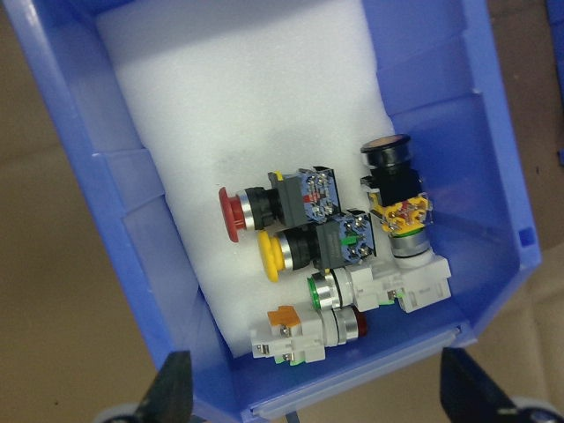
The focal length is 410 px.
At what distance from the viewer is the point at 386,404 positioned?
1.216 feet

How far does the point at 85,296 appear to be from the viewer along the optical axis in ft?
1.055

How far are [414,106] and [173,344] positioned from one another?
7.95 inches

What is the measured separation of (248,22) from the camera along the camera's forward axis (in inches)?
11.19

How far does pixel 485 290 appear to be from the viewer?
0.852 ft

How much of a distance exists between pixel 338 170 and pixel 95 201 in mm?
177

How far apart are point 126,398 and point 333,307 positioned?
0.195 meters

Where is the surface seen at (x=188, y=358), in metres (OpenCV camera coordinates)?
(-0.033, 0.050, 0.139)

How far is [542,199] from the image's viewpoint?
1.189 feet

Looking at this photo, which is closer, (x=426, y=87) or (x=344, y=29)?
(x=426, y=87)

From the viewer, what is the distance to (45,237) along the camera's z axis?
0.312 m

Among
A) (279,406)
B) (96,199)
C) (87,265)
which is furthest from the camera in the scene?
(87,265)

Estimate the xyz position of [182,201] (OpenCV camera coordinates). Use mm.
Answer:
(-74, -7, 292)

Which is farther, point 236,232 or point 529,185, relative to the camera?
point 529,185

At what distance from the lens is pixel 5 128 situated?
29.7 cm

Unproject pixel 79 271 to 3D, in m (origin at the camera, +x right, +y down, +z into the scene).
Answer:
(-0.161, 0.048, 0.319)

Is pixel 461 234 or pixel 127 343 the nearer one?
pixel 461 234

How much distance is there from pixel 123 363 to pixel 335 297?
18.7 cm

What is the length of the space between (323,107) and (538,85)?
19.5 centimetres

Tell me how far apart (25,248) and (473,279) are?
32.6 cm

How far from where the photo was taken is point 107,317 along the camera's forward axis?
0.327 m

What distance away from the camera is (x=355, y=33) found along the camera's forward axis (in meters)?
0.296

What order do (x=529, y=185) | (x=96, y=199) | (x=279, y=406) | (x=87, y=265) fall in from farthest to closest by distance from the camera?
(x=529, y=185), (x=87, y=265), (x=279, y=406), (x=96, y=199)
